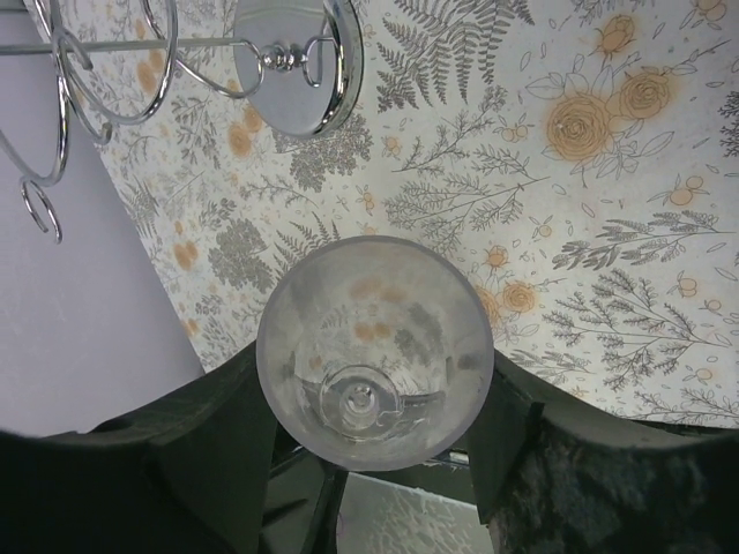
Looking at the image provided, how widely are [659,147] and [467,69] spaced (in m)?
0.140

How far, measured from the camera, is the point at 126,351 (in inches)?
32.32

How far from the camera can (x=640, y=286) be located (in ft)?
1.041

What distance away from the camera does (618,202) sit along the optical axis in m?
0.304

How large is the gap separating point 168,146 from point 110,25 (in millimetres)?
162

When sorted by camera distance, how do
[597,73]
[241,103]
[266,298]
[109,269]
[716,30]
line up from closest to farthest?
[716,30] → [597,73] → [241,103] → [266,298] → [109,269]

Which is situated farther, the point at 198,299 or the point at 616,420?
the point at 198,299

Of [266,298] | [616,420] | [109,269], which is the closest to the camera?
[616,420]

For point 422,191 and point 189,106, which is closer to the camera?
point 422,191

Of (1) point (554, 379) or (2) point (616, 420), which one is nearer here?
(2) point (616, 420)

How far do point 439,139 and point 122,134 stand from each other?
0.540m

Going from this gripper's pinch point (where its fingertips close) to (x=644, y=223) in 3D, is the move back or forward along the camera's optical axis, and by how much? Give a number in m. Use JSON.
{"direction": "forward", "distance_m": 0.150}

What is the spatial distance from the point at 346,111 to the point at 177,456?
0.386 metres

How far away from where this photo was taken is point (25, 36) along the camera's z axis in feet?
2.451

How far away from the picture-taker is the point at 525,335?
1.281ft

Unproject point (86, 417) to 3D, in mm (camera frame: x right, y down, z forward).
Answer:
(-492, 232, 766)

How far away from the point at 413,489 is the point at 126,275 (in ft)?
2.076

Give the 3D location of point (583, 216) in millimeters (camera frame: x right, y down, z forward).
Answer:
(150, -47, 321)

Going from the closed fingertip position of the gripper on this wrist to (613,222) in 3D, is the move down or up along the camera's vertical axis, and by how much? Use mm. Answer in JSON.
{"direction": "up", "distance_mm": 60}

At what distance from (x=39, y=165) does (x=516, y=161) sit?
0.789m

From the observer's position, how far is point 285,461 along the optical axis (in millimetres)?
262

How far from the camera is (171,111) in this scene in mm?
572

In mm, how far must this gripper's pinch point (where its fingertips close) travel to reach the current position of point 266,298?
487

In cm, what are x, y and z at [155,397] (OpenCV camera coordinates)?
(-41.4, 21.9, 85.2)

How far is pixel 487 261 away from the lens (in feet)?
1.260

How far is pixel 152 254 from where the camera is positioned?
30.76 inches

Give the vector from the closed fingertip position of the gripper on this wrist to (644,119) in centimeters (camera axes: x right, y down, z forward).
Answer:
(16.8, -11.9, 12.6)
